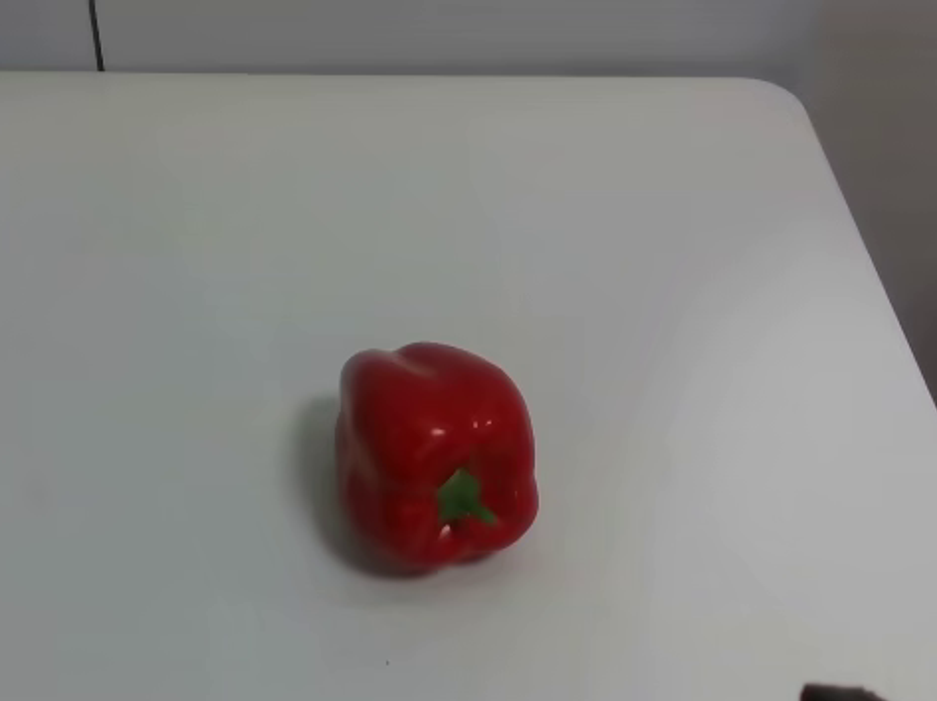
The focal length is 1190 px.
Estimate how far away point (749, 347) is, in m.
0.526
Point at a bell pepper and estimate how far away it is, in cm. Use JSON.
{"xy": [436, 444], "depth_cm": 41.8}
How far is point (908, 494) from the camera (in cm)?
47.2
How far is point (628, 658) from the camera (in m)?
0.428
